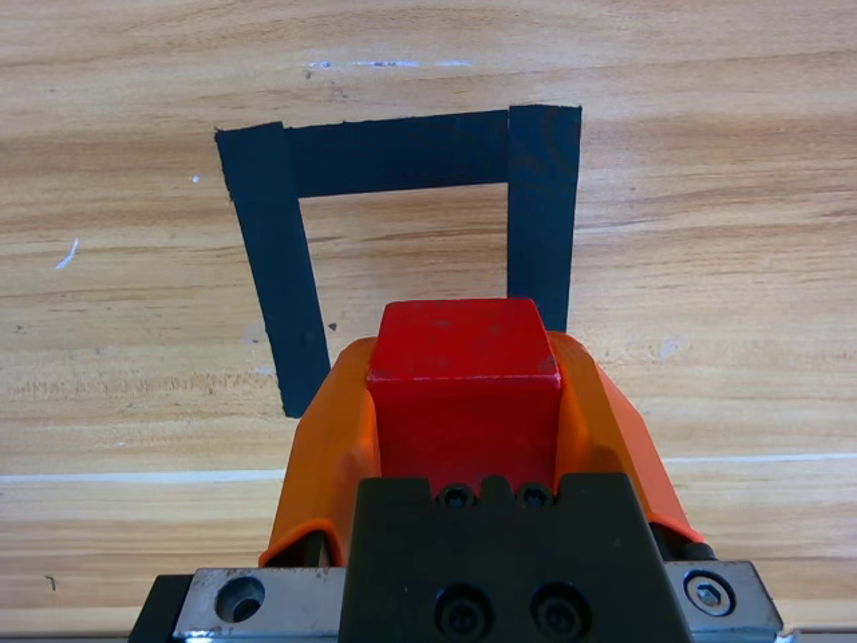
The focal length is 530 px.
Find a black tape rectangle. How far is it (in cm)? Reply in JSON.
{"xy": [542, 130], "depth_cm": 14.5}
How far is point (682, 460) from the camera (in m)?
0.202
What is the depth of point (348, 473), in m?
0.093
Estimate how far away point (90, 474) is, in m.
0.218
